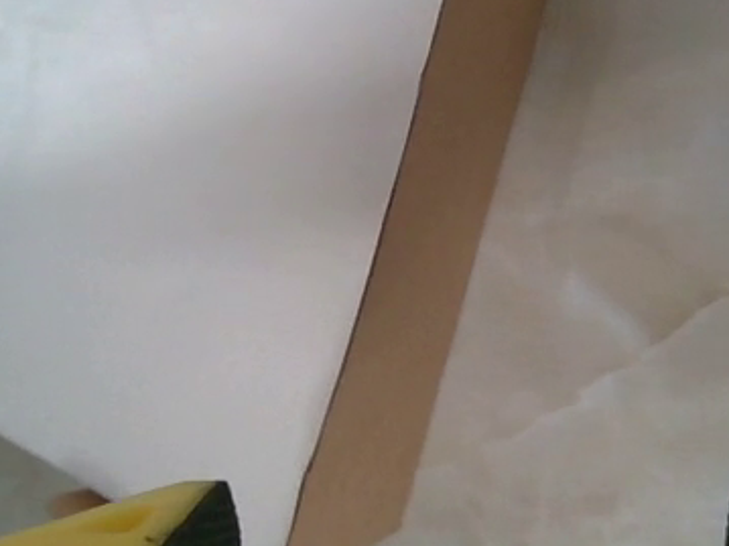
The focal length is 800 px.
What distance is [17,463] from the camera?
0.267 metres

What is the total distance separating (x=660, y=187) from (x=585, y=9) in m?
0.047

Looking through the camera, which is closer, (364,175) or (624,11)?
(364,175)

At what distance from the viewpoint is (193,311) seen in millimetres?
177

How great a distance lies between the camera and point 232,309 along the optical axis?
0.563 ft

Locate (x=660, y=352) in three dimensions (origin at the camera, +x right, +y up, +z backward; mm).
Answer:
(67, -18, -175)

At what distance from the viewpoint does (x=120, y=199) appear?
191 millimetres

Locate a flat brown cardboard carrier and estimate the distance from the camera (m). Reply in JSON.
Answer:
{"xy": [135, 92], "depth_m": 0.192}

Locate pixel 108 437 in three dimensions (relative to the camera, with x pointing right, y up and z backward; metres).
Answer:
(-0.055, -0.035, -0.186)

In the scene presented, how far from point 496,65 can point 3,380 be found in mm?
139

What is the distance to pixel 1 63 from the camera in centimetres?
21.3

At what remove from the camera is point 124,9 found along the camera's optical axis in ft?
0.640

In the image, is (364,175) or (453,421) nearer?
(364,175)

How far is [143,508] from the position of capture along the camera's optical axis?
0.290ft

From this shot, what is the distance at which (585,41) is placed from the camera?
0.184m

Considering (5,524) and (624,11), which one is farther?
(5,524)

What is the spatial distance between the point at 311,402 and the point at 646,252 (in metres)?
0.082

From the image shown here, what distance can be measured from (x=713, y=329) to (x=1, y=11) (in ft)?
0.632
